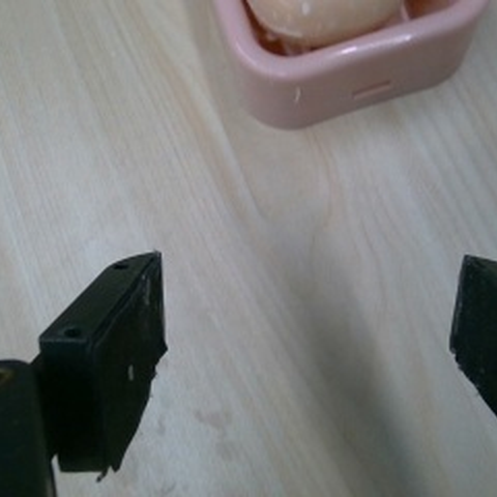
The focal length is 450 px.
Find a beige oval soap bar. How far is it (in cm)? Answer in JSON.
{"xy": [311, 23], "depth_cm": 13.4}
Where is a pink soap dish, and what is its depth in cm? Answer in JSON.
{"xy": [305, 88], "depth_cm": 14.0}
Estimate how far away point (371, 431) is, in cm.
14.8
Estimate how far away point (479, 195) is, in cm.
15.6
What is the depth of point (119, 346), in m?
0.074
